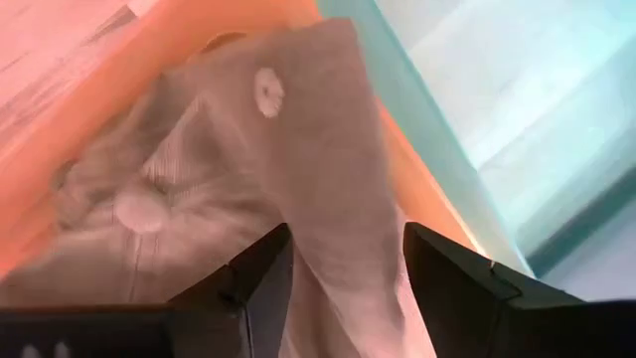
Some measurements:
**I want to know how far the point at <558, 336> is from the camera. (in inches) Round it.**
About 2 in from the camera.

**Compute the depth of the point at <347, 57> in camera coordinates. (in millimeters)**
93 mm or so.

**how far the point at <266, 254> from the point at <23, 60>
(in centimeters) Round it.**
They're about 13 cm apart.

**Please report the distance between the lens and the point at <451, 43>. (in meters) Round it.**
0.17 m or so.

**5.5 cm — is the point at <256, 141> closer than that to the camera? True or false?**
false

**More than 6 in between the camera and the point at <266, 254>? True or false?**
false

